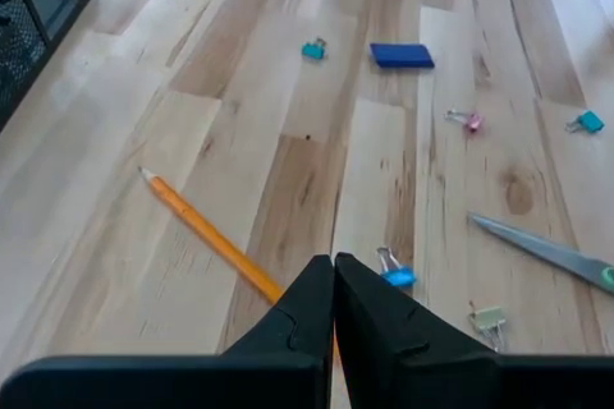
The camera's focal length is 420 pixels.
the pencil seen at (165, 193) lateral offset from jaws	0.082 m left.
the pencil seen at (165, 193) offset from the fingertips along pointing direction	0.112 m.
